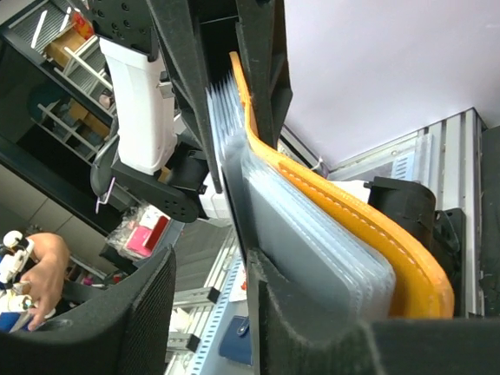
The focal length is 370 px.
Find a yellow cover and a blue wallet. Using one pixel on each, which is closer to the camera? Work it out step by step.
Yellow cover: pixel (423, 299), depth ≈ 8.1 cm
Blue wallet: pixel (236, 340), depth ≈ 62.7 cm
Comparison: 8.1 < 62.7
Closer to the camera: yellow cover
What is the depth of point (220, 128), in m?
0.145
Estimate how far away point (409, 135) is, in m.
0.667
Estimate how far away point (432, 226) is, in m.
0.380
